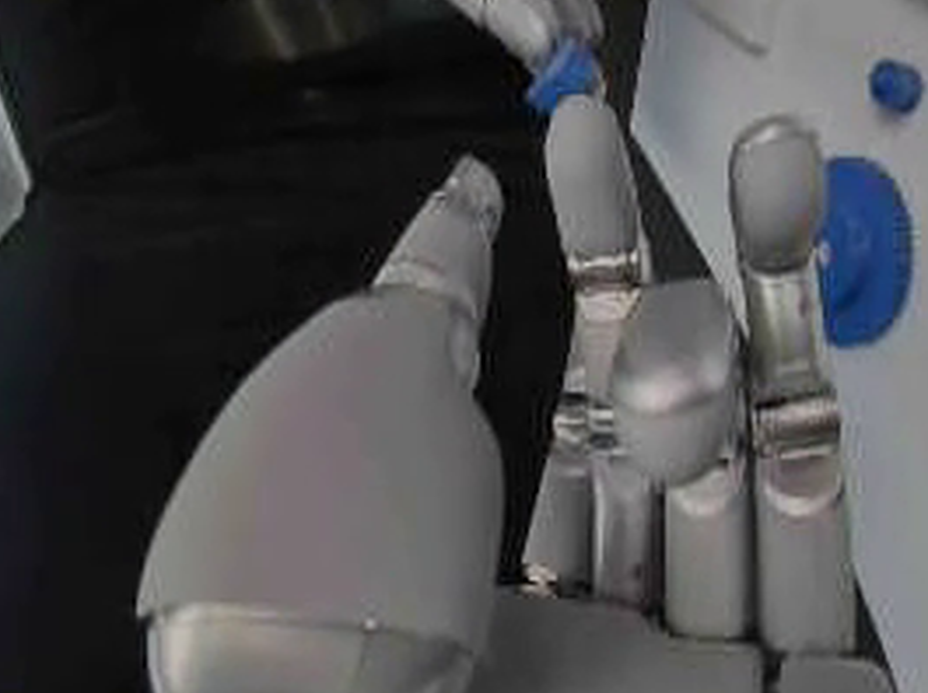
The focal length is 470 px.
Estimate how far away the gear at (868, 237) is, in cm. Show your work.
Real span: about 5.5 cm
Opposite edges: (868, 159), (868, 344)
Span in the image = 344 - 159 = 185 px
Depth = focal length * real span / span in the image = 470 * 5.5 / 185 = 14.0 cm
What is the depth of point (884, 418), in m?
0.147
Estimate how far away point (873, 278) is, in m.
0.138
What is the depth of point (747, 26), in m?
0.197
